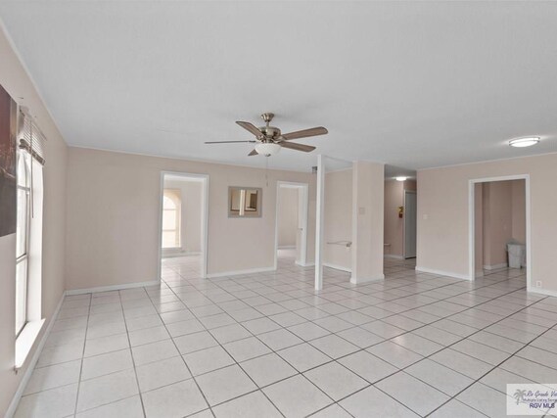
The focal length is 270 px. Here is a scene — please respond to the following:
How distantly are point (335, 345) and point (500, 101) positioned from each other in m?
2.82

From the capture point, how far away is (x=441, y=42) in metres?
1.72

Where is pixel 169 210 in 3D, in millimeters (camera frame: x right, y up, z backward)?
(-3460, -62, -8503)

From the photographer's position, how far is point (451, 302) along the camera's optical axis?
4.34m

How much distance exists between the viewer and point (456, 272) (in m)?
5.96

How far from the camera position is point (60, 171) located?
3577 millimetres

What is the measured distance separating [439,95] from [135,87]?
2647 mm

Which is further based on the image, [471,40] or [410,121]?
[410,121]

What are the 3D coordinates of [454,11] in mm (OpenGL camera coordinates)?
(913, 1029, -1467)

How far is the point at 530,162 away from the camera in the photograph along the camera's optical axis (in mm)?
5010

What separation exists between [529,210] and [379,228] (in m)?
2.49

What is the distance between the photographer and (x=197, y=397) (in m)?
2.00

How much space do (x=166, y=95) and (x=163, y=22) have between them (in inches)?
40.2

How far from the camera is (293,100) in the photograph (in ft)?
8.32

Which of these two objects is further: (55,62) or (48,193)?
(48,193)

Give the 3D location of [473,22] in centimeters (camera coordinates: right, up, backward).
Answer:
(107, 103, -155)

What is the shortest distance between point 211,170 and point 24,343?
13.2 feet

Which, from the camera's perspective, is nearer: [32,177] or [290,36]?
[290,36]

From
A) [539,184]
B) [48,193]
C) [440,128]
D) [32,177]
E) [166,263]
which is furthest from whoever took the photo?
[166,263]

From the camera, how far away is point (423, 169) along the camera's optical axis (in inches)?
258

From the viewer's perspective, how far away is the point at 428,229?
6454mm

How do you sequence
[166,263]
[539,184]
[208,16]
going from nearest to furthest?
[208,16] → [539,184] → [166,263]

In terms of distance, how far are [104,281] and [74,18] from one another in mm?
4259
